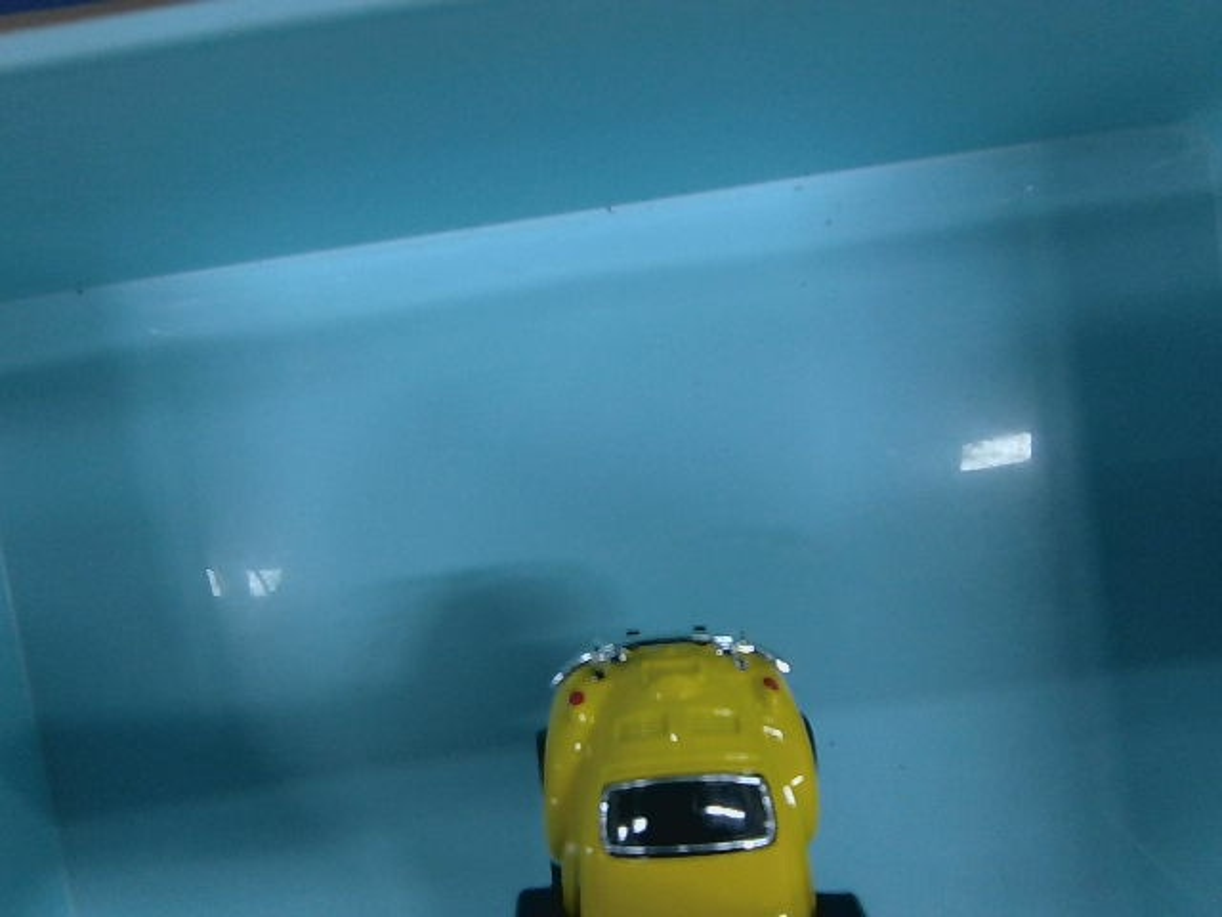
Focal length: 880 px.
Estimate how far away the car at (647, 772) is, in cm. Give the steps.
Physical span ≈ 4.1 cm
Opposite edges: (541, 772), (816, 772)
Apparent span = 816 - 541 = 275 px
Distance from the camera = focal length * physical span / apparent span = 880 * 4.1 / 275 = 13.1 cm
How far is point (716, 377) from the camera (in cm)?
20.6
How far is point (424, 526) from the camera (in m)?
0.209
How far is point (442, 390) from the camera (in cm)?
20.7
